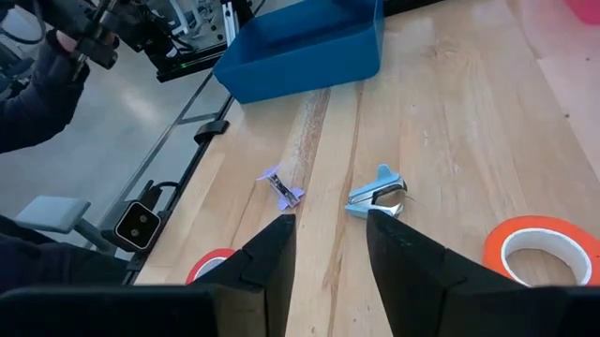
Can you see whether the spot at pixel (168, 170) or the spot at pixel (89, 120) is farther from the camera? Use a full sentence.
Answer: Of the pair the spot at pixel (168, 170) and the spot at pixel (89, 120), the one farther out is the spot at pixel (89, 120).
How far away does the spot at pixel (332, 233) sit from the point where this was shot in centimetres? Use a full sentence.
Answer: From the viewpoint of this photo, the spot at pixel (332, 233) is 27.5 cm away.
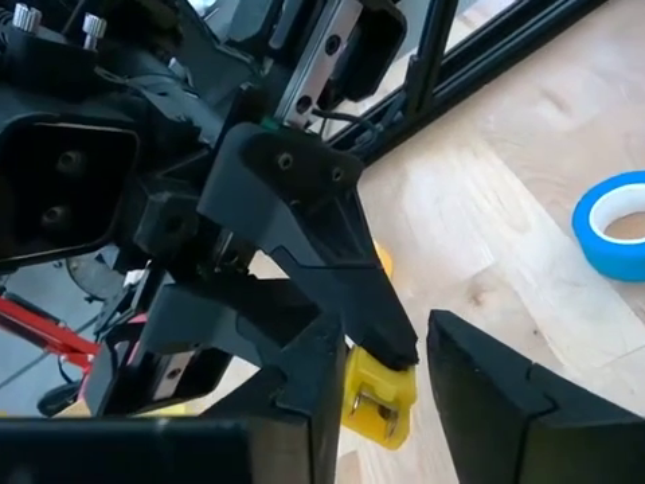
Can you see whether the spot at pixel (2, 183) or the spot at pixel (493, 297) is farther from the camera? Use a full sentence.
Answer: Of the pair the spot at pixel (2, 183) and the spot at pixel (493, 297), the one farther out is the spot at pixel (493, 297).
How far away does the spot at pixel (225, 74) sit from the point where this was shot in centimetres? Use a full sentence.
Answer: From the viewpoint of this photo, the spot at pixel (225, 74) is 14.5 cm away.
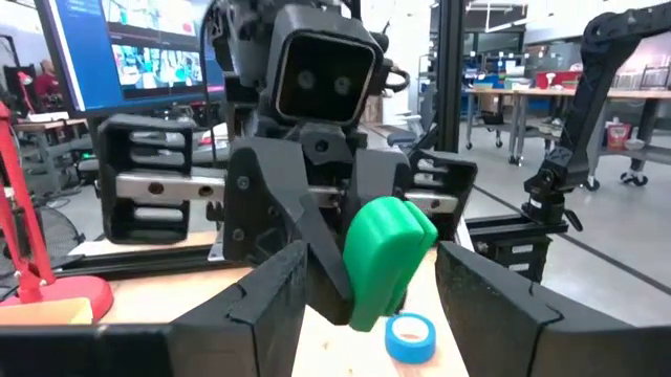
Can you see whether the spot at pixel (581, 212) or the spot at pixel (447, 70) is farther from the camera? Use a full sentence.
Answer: Of the pair the spot at pixel (581, 212) and the spot at pixel (447, 70), the one farther out is the spot at pixel (581, 212).
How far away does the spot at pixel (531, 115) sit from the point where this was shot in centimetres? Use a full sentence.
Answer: From the viewpoint of this photo, the spot at pixel (531, 115) is 440.8 cm away.
